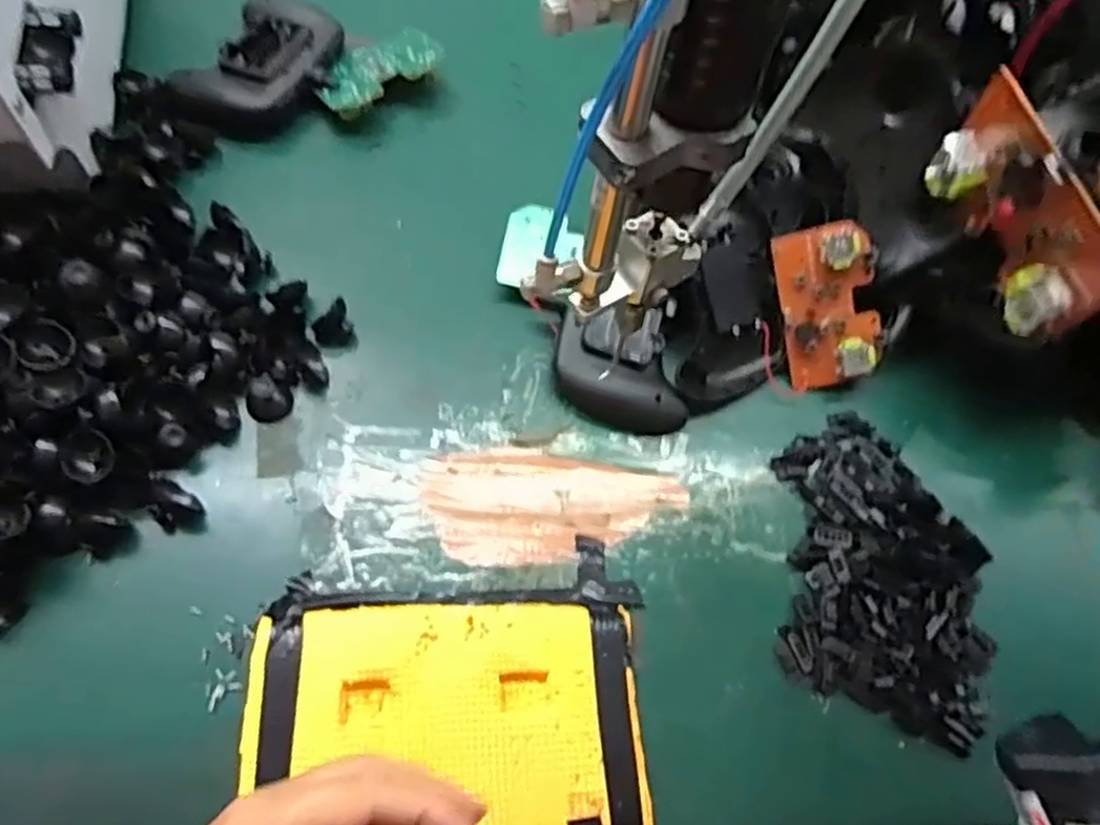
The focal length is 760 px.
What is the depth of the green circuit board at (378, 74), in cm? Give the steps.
Edges: (319, 101), (432, 38)
Physical size ≈ 9.1 cm
Size in the image = √((432 - 319)² + (101 - 38)²) = 129 px
Depth = focal length × physical size / size in the image = 760 × 9.1 / 129 = 53.6 cm
